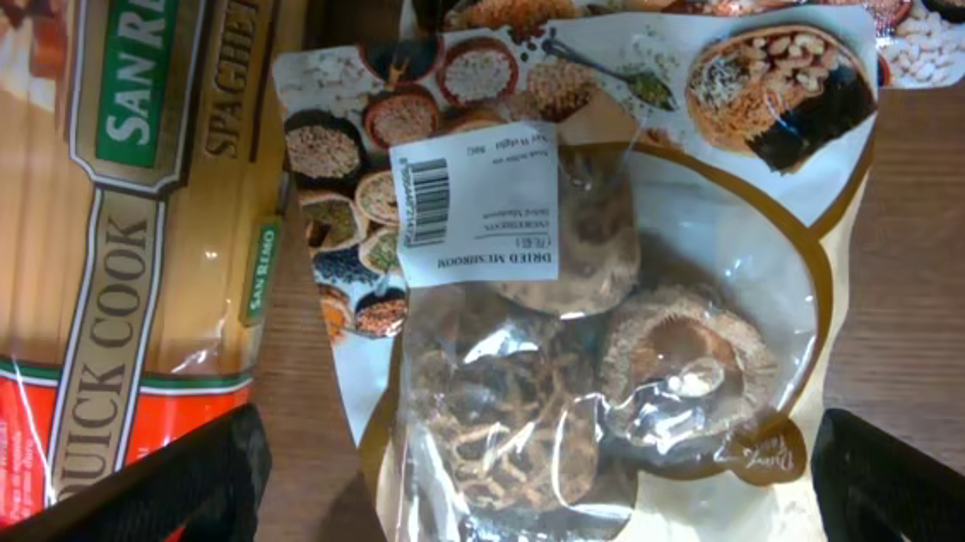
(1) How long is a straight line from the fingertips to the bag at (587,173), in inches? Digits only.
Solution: 2.7
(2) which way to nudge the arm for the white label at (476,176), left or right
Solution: left
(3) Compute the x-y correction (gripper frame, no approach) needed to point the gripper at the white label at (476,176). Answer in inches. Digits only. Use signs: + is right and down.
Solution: [-0.7, -1.0]
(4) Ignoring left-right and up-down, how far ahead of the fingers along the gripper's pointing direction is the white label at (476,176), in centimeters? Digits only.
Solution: 6.6
